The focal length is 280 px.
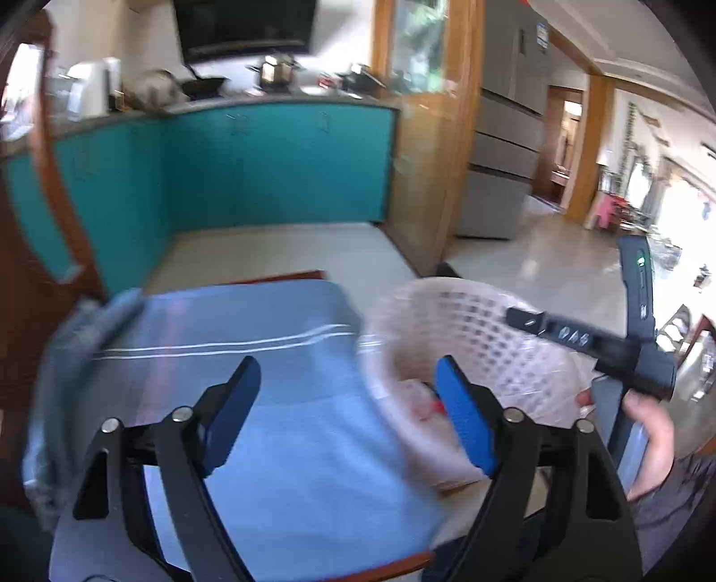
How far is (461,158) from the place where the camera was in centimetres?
89.9

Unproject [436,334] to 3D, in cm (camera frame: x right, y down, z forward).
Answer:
(13.7, 7.1, 40.0)

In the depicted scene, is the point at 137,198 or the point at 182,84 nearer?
the point at 137,198

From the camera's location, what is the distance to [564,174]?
3.300 m

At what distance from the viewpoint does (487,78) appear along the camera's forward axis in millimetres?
1065

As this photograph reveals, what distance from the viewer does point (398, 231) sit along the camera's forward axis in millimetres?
1486

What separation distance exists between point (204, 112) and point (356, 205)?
3.390ft

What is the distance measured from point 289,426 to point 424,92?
1391mm

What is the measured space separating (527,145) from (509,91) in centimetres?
39.6

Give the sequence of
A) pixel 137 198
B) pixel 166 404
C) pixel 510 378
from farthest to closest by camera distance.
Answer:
1. pixel 137 198
2. pixel 510 378
3. pixel 166 404

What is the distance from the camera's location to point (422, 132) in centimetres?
110.7

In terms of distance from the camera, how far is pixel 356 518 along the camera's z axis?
156mm

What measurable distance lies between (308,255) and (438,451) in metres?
1.253

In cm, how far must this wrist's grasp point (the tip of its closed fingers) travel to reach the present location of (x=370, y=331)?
14.3

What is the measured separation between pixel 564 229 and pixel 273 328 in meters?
3.525

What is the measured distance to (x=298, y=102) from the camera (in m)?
1.164

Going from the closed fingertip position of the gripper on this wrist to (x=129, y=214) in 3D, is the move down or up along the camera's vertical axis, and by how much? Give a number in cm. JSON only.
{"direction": "up", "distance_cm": 33.4}

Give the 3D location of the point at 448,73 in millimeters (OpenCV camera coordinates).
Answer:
(414, -867, 803)

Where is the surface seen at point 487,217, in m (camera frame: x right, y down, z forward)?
(0.949, -0.470, 1.627)

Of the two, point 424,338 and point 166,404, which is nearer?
point 166,404

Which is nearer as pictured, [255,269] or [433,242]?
[433,242]

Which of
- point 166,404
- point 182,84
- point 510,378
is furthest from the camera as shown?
point 182,84

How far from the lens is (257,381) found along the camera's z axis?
10.4 cm

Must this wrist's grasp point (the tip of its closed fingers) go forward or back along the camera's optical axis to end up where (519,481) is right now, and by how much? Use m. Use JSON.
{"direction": "back", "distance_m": 0.086}

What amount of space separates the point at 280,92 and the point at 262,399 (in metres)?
1.641

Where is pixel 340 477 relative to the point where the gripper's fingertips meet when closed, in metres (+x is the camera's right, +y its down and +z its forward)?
(-0.005, 0.122, 0.058)

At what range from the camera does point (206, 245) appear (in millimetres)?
1373
